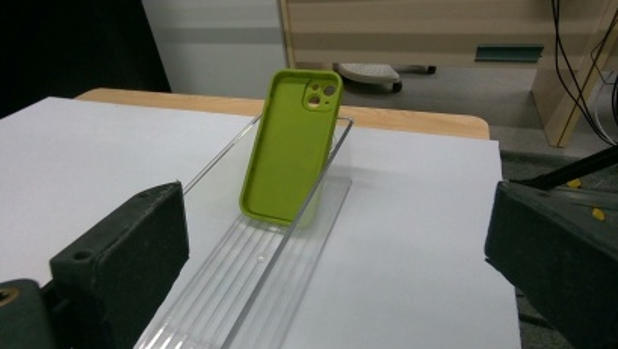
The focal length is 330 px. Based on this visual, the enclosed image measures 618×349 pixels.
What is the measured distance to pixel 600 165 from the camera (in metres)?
1.020

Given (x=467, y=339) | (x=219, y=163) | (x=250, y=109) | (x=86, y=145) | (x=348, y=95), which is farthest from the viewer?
(x=348, y=95)

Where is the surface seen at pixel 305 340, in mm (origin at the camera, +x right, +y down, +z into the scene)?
(-2, 112, 221)

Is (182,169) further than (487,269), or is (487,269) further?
(182,169)

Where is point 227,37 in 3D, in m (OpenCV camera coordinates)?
(-0.393, -0.663, 1.571)

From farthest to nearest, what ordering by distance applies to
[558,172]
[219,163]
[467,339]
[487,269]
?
[558,172] → [219,163] → [487,269] → [467,339]

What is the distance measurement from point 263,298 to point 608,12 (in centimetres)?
142.7

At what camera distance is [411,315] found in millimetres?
227

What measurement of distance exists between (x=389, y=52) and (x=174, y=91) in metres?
1.260

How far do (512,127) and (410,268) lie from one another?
61.02 inches

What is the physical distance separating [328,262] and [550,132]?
1540 millimetres

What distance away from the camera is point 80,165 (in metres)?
0.434

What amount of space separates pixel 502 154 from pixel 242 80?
127.1 cm

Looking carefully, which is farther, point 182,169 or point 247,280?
point 182,169

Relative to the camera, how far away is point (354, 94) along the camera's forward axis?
196.2 centimetres

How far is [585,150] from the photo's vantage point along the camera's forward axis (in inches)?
52.64

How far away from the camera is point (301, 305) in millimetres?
243

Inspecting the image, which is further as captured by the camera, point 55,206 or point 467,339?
point 55,206

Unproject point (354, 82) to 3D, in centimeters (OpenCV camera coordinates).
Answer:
(29.0, -59.1, 210.0)

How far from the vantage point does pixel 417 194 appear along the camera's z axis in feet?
1.063

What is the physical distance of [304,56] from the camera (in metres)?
1.527

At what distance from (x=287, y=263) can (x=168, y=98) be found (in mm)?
547

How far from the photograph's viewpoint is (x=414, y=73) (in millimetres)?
2121
